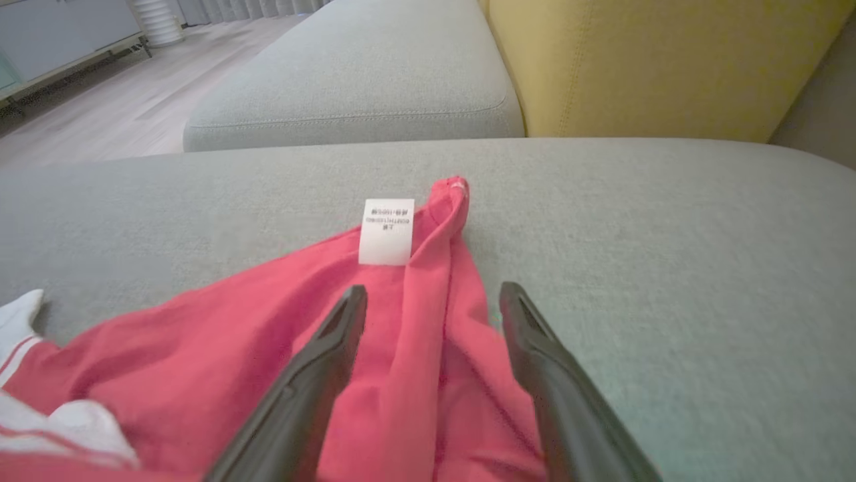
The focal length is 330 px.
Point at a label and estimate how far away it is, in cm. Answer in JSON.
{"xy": [387, 231], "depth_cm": 16.1}
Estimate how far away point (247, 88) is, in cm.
53.1
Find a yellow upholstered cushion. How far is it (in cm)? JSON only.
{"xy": [655, 60], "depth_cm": 35.2}
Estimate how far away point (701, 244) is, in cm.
20.1
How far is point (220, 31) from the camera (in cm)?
275.8
